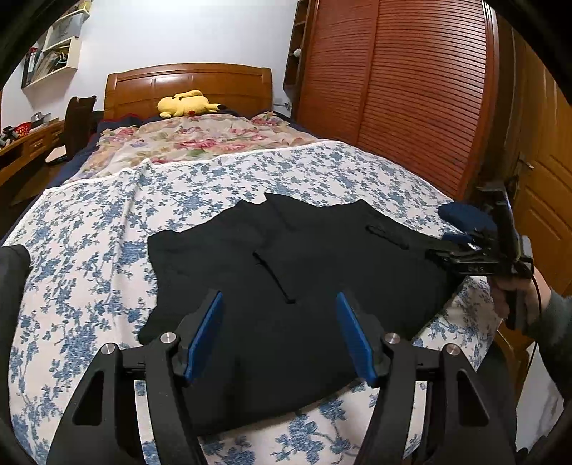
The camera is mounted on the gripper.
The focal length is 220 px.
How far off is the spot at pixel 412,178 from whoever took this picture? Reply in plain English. In camera coordinates, the spot at pixel 412,178 has a depth of 25.7 in.
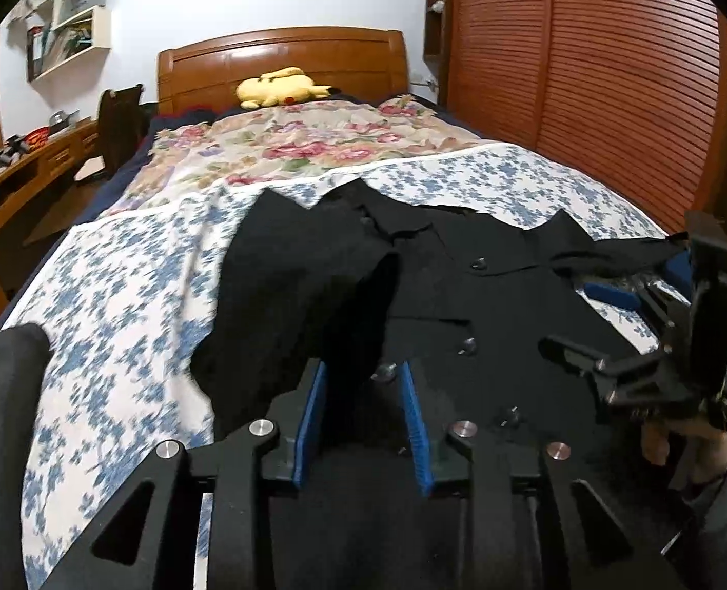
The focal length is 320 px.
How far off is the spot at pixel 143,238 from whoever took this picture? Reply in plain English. In camera coordinates, the spot at pixel 143,238 has a depth of 18.3 in.
